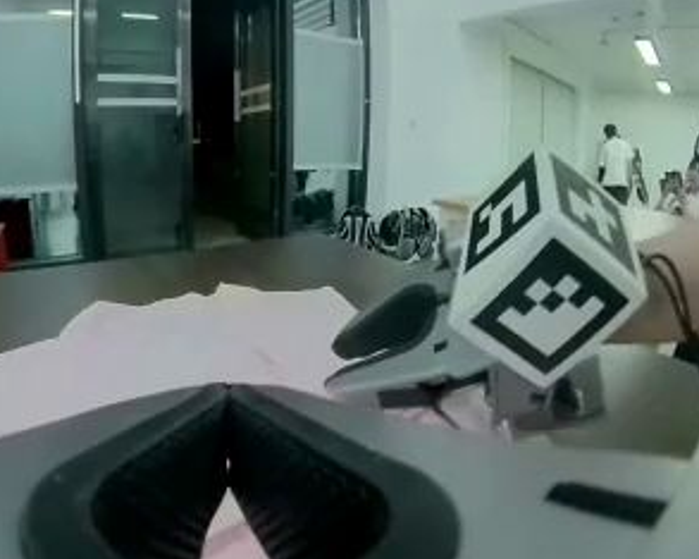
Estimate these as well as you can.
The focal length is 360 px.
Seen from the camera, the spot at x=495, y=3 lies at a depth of 3.11 m.
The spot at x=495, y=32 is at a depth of 3.87 m.
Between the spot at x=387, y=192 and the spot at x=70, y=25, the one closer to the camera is the spot at x=70, y=25.
